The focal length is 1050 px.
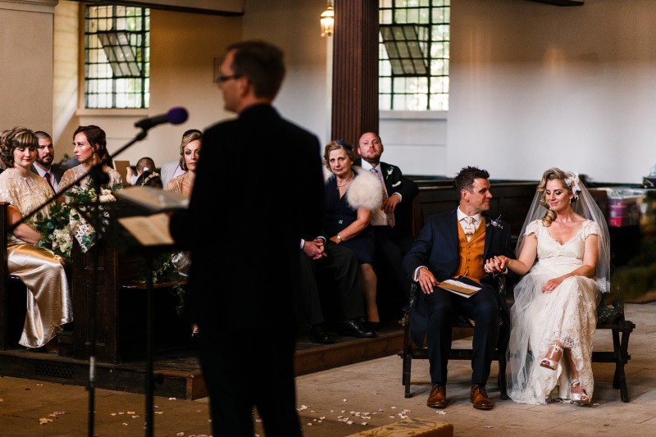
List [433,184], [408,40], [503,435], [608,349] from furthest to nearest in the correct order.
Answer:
[408,40]
[433,184]
[608,349]
[503,435]

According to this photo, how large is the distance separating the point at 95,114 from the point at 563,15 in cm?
820

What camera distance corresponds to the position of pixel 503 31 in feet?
45.3

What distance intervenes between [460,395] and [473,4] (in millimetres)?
8629

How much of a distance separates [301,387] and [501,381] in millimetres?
1227

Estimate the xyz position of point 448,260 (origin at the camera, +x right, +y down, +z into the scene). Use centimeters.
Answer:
(73, 25, 638)

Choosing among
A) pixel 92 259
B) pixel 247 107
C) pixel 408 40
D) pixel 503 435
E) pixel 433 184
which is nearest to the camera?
pixel 247 107

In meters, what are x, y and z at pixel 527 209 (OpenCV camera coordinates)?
(1.99, -0.09, 10.52)

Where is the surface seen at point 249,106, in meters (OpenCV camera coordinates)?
(-0.24, -0.34, 3.26)

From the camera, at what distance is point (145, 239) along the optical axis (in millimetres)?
3455

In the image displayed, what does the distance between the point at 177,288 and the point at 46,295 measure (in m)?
0.81

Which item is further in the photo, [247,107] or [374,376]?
[374,376]

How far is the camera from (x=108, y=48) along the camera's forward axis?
1772 centimetres

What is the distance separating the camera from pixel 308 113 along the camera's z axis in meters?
15.5

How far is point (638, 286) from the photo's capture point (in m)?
2.81

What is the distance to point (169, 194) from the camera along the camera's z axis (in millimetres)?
3596

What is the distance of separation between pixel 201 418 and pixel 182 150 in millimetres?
2181

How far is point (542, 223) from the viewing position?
6.56m

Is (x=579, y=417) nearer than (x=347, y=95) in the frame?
Yes

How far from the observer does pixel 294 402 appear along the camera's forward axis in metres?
3.45

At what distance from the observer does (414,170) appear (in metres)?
14.6

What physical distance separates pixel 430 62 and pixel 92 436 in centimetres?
1151

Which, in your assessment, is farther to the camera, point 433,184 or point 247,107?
point 433,184
